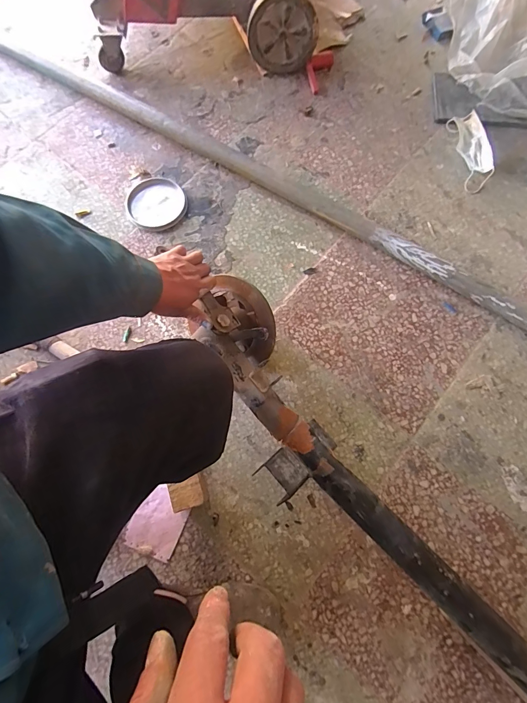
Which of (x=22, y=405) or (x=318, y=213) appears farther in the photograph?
(x=318, y=213)

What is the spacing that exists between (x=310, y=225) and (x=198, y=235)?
0.280 m

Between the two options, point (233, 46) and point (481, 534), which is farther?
point (233, 46)

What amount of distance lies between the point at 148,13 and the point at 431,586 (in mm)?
1407

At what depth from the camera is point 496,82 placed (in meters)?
0.942

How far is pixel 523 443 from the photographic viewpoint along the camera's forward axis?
0.718m

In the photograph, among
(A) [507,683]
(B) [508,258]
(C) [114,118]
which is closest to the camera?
(A) [507,683]

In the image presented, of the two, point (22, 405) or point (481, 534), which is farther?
point (481, 534)

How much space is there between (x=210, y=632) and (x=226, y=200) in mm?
872

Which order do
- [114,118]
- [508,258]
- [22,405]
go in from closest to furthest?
[22,405] < [508,258] < [114,118]

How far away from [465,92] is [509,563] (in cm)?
117.4

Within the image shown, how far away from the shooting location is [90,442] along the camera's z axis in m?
0.388

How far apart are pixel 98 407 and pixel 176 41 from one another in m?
1.185

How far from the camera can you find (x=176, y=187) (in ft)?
2.817

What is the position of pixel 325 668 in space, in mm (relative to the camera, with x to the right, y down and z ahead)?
(108, 557, 603)

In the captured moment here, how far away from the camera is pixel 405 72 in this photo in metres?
1.009

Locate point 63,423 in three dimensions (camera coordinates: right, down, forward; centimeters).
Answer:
(-22.6, 8.1, 38.6)

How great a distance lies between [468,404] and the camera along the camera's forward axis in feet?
2.428

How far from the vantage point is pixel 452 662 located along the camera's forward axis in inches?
24.05

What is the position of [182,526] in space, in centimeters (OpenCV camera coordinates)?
(-15.8, 33.9, 66.5)

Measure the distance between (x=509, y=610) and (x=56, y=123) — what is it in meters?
1.540

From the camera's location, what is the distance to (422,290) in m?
0.812

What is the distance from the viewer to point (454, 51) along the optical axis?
0.992 meters
